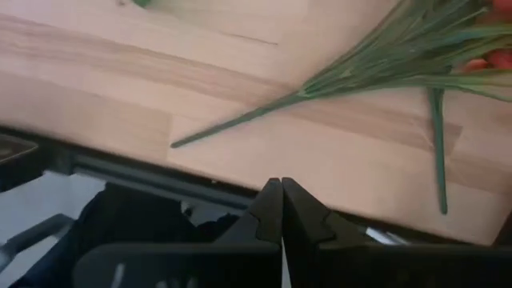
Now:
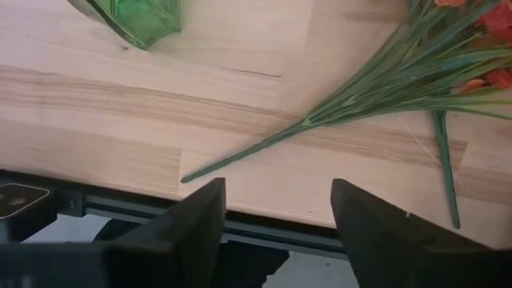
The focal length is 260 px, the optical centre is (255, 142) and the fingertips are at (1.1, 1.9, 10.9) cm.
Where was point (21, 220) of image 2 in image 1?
[5, 169]
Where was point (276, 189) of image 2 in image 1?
[266, 161]
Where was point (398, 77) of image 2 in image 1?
[398, 50]
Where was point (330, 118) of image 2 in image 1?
[326, 89]
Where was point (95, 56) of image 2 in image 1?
[90, 10]
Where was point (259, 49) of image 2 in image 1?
[258, 13]
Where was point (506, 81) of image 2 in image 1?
[507, 61]
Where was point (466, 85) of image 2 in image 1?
[466, 64]
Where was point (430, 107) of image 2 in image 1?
[428, 84]
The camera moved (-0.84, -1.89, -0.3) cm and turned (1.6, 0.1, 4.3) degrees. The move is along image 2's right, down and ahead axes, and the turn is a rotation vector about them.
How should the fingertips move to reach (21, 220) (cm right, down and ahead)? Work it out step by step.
Match in image 1: (5, 169)
Lens distortion: small
With the camera's turn undone = (5, 169) rotated by (-1.6, -0.1, -4.3) degrees = (6, 195)
Disparity in y = 195 - 220 = -25 px
Pixels from centre = 195 - 142 = 53 px
Depth = (focal length × move down - pixels from centre × move ahead) / disparity = (260 × (-1.89) - 53 × (-0.3)) / (-25) = (-491.4 - (-15.9)) / (-25) = -475.5 / (-25) = 19.0 cm
Right of the camera ≈ -17.3 cm
Down from the camera ≈ 5.8 cm
Offset = (right, down, depth) - fingertips = (-17.3, 5.8, 19.0) - (1.1, 1.9, 10.9) = (-18.4, 3.9, 8.1) cm
Between the fingers? no
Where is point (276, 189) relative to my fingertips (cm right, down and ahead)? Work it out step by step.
Match in image 1: (266, 161)
Lens distortion: small
With the camera's turn undone = (266, 161) rotated by (-1.6, -0.1, -4.3) degrees = (267, 167)
Disparity in y = 167 - 189 = -22 px
Pixels from centre = 167 - 142 = 25 px
Depth = (focal length × move down - pixels from centre × move ahead) / disparity = (260 × (-1.89) - 25 × (-0.3)) / (-22) = (-491.4 - (-7.5)) / (-22) = -483.9 / (-22) = 22.0 cm
Right of the camera = (x - centre x) × depth / focal length = (276 - 255) × 22.0 / 260 = 1.8 cm
Down from the camera = (y - centre y) × depth / focal length = (189 - 142) × 22.0 / 260 = 4.0 cm
Offset = (right, down, depth) - fingertips = (1.8, 4.0, 22.0) - (1.1, 1.9, 10.9) = (0.7, 2.1, 11.1) cm
Between the fingers? no
